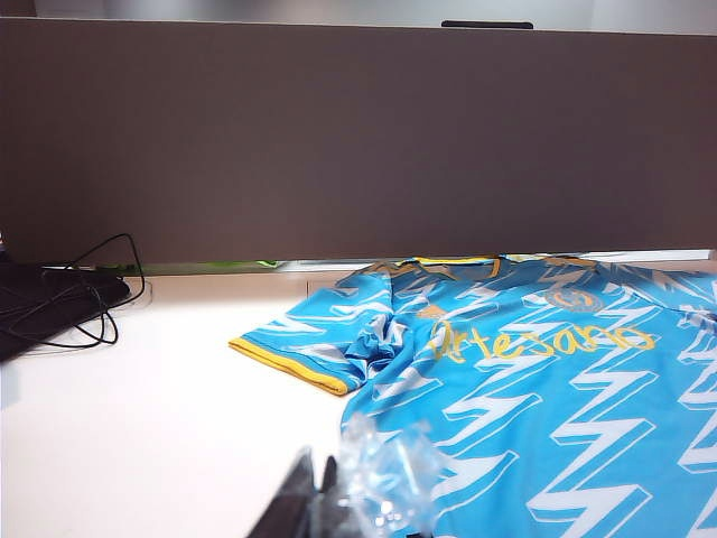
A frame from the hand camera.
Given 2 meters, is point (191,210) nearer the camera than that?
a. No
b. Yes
b
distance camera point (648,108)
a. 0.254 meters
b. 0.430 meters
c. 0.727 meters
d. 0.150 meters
c
